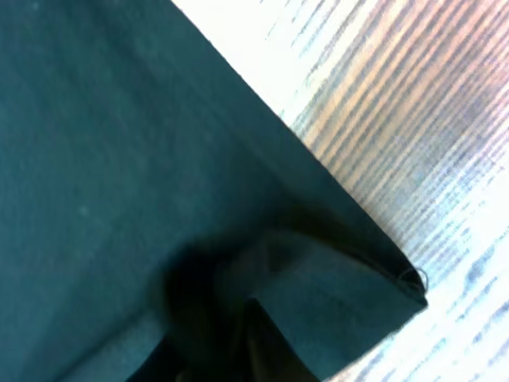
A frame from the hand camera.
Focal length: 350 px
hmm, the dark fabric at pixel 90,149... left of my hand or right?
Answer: Confirmed: left.
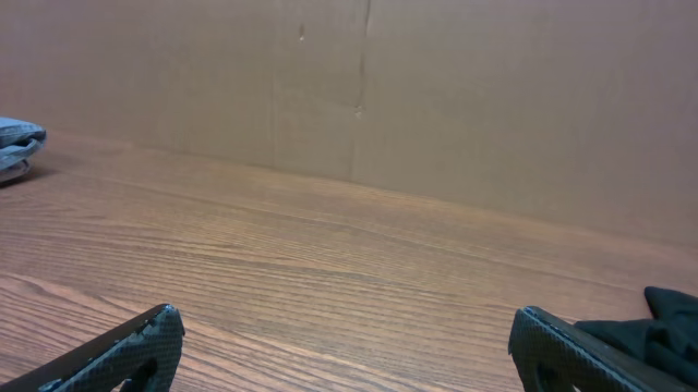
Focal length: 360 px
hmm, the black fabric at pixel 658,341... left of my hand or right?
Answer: Confirmed: right.
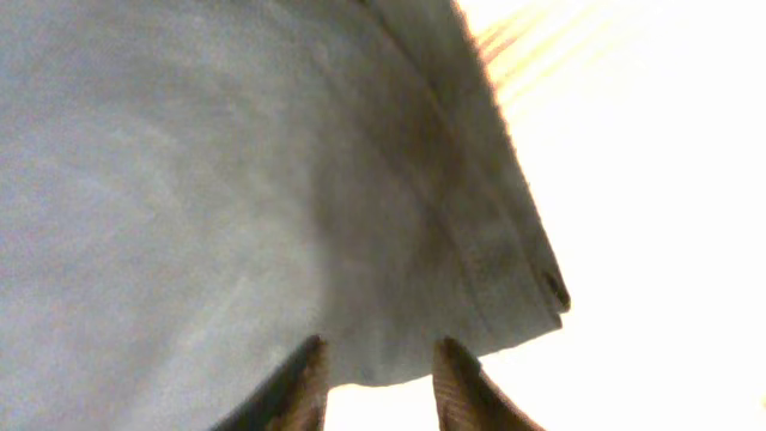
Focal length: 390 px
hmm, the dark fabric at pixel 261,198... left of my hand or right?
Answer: Confirmed: left.
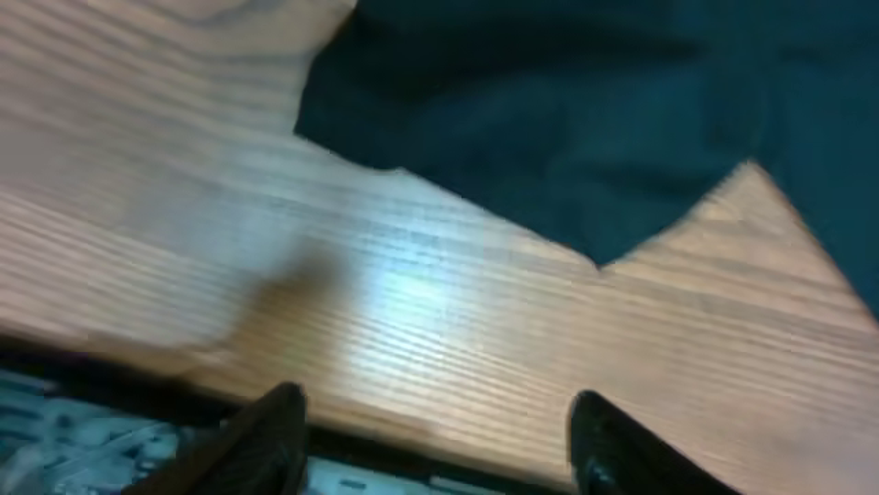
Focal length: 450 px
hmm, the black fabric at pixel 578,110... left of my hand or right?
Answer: Confirmed: right.
